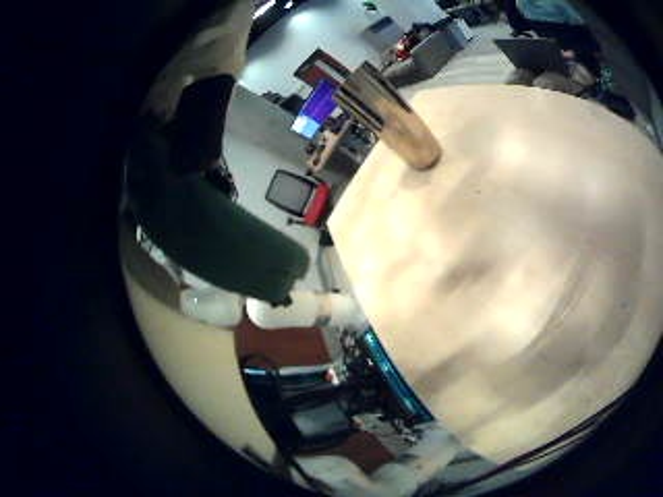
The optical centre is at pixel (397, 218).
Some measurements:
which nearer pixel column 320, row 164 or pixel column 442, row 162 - pixel column 442, row 162
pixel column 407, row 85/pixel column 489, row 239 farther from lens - pixel column 407, row 85
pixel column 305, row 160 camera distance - 2.2 m
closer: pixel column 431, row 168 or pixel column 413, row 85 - pixel column 431, row 168
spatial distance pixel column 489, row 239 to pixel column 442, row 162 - 0.2 m
